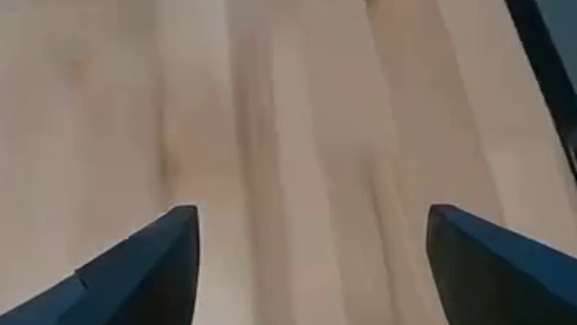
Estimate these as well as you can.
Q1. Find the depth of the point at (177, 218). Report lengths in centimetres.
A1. 9.9 centimetres.

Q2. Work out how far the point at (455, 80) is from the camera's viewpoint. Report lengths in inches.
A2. 12.9 inches.

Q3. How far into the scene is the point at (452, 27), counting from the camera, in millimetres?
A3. 346 millimetres.

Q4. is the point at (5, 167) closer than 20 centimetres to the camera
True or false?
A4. False.

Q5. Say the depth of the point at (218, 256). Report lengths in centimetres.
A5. 28.3 centimetres.

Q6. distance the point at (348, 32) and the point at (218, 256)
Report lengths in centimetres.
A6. 16.6 centimetres.

